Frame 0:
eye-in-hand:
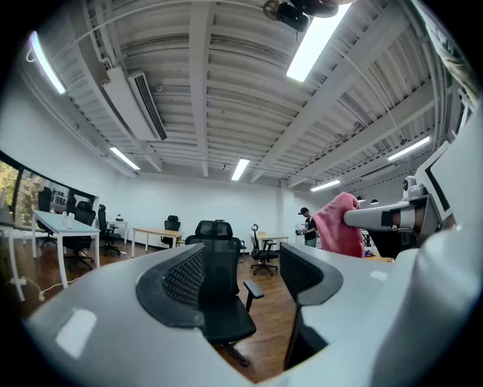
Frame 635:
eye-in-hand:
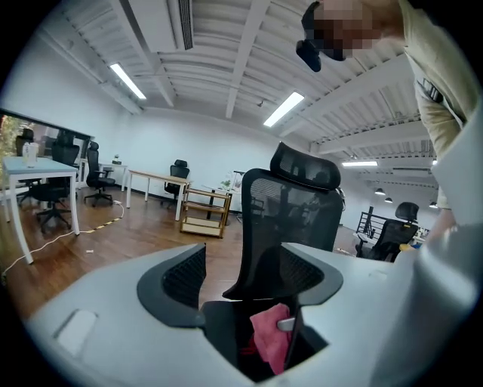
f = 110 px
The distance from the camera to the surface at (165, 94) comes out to 1.95 meters.
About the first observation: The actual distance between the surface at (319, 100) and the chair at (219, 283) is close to 2.51 meters.
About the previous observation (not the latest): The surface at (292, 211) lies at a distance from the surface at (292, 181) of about 1.16 meters.
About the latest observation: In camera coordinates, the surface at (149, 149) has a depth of 2.57 meters.
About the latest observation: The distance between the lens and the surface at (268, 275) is 0.34 meters.
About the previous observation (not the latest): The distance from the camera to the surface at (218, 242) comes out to 1.00 meters.
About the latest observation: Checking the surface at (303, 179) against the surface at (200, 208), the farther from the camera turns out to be the surface at (200, 208).
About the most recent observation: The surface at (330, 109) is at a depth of 1.54 meters.
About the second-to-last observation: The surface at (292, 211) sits 4.26 meters from the camera.
